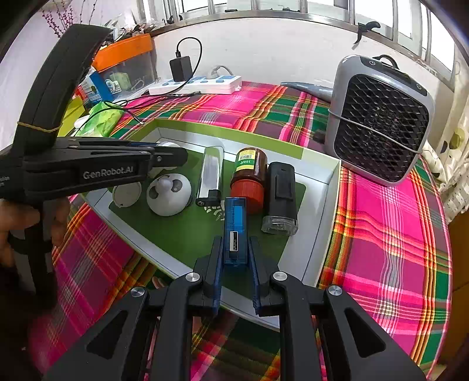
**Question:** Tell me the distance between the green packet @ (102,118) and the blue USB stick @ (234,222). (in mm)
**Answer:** 373

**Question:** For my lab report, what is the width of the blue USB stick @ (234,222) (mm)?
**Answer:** 15

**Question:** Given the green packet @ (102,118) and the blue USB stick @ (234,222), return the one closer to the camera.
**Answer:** blue USB stick

